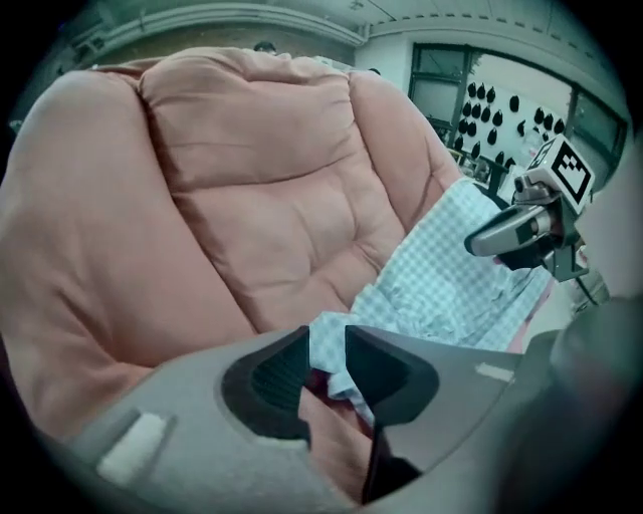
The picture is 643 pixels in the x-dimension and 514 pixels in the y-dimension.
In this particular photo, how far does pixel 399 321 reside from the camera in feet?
0.905

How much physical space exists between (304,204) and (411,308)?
303mm

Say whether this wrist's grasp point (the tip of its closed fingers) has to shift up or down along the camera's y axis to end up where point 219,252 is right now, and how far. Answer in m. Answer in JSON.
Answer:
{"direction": "up", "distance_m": 0.053}

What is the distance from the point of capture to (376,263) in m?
0.334

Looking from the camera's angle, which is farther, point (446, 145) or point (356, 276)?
point (446, 145)

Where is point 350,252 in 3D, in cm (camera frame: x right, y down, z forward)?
(5.1, 0.1, 32.3)

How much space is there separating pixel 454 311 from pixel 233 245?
1.433 feet

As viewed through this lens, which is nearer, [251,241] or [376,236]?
[251,241]

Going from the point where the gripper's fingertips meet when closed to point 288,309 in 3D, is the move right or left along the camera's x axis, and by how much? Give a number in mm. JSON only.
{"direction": "left", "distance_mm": 66}

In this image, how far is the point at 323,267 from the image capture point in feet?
0.944

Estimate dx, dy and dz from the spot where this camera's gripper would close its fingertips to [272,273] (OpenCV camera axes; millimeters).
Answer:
(-87, -21, 107)

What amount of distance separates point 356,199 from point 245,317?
294 millimetres

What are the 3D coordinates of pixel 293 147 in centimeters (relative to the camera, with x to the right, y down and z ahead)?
(-5.1, -16.5, 20.8)

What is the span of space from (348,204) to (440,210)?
0.204 metres

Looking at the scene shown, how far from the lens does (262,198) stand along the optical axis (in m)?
0.206

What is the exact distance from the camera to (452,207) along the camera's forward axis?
0.874ft

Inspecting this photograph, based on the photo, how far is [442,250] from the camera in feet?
0.947

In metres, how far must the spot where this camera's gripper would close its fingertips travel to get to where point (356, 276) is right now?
0.211

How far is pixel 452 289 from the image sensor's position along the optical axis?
284 mm

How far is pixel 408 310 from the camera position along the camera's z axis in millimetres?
290

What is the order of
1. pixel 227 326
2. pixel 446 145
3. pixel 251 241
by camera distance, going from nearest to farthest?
1. pixel 227 326
2. pixel 251 241
3. pixel 446 145

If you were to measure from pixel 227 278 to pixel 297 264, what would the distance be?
109 millimetres

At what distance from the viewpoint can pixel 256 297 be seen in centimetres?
19.8

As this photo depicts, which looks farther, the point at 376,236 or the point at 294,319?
the point at 376,236

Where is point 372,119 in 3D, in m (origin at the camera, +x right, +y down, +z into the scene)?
(0.107, -0.310, 0.280)

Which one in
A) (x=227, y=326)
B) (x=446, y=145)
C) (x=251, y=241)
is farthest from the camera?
(x=446, y=145)

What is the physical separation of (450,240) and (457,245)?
0.061 feet
